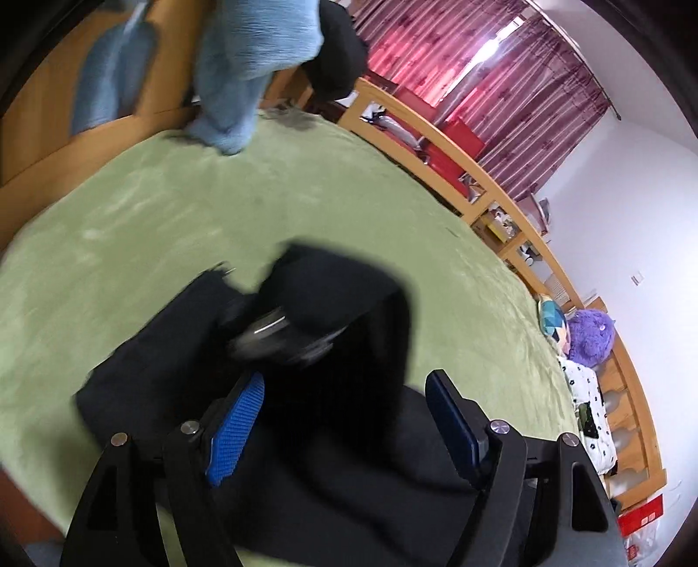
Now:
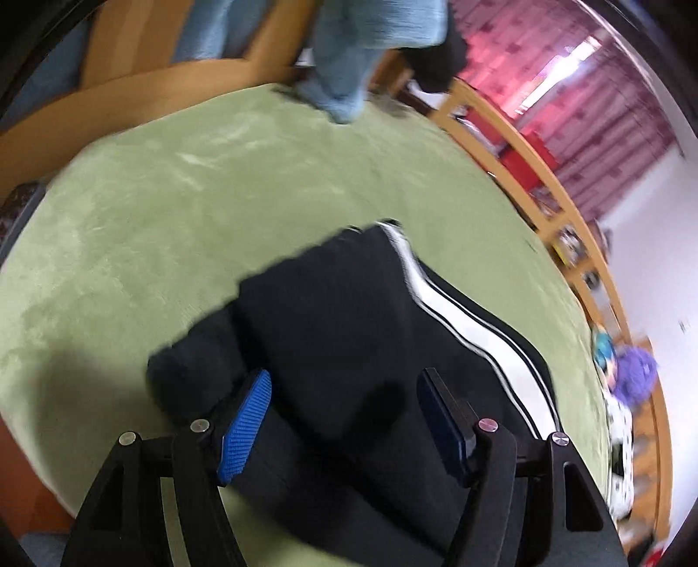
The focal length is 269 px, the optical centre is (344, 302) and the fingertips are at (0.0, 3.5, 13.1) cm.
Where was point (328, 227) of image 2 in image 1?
[200, 271]
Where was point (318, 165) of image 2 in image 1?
[196, 211]
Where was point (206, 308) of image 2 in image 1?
[104, 360]
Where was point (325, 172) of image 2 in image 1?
[203, 216]
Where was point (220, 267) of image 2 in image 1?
[113, 327]
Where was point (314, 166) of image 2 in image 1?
[193, 213]
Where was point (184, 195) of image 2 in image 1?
[85, 271]
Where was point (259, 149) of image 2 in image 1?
[144, 209]
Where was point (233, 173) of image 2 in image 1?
[121, 240]
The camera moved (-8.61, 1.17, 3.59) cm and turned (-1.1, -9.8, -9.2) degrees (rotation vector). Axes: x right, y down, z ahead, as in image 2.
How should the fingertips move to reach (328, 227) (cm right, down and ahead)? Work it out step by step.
In image 1: (200, 271)
Lens distortion: too large to triangulate
Depth ~ 24.2 cm
Right of the camera ~ -1.5 cm
Down from the camera ~ -7.0 cm
Offset = (right, down, depth) - fingertips = (-1.5, -7.0, 24.2) - (0.0, 3.5, 13.1) = (-1.5, -10.5, 11.1) cm
Between the fingers? no
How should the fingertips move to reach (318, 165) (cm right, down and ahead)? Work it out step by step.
In image 1: (196, 211)
Lens distortion: too large to triangulate
Depth ~ 29.0 cm
Right of the camera ~ -3.1 cm
Down from the camera ~ -16.3 cm
Offset = (right, down, depth) - fingertips = (-3.1, -16.3, 29.0) - (0.0, 3.5, 13.1) = (-3.1, -19.8, 15.9) cm
Between the fingers? no
